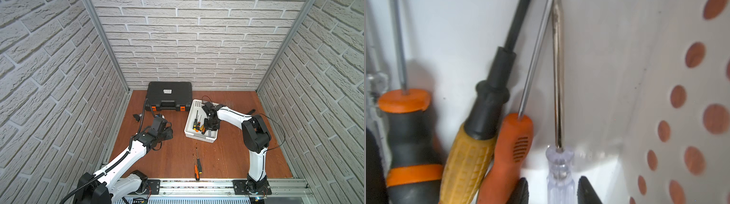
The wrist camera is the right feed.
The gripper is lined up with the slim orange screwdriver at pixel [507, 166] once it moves 0.025 m left and 0.016 m up.
